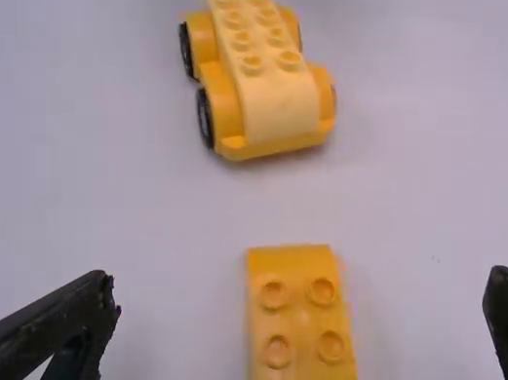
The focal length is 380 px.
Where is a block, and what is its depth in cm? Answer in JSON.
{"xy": [300, 324], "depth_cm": 12.2}
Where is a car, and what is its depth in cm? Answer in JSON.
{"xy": [269, 97], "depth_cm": 16.1}
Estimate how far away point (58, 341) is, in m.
0.07
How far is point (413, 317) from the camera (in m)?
0.15
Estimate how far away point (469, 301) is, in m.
0.16
